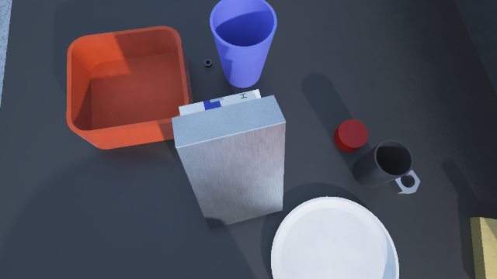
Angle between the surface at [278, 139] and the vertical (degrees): 22
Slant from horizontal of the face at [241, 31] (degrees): 84
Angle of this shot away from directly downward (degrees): 19
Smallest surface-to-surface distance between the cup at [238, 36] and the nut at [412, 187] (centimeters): 20.3
